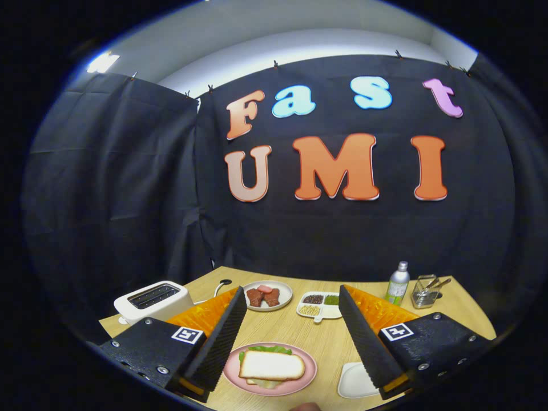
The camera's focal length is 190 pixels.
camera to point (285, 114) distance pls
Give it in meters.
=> around 0.852m
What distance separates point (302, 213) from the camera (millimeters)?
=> around 836mm
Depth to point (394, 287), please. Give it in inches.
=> around 15.4in
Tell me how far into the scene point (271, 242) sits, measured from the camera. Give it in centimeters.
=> around 94.7cm
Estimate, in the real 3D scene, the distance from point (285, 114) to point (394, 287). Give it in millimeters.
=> around 960mm
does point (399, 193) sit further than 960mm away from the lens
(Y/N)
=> N
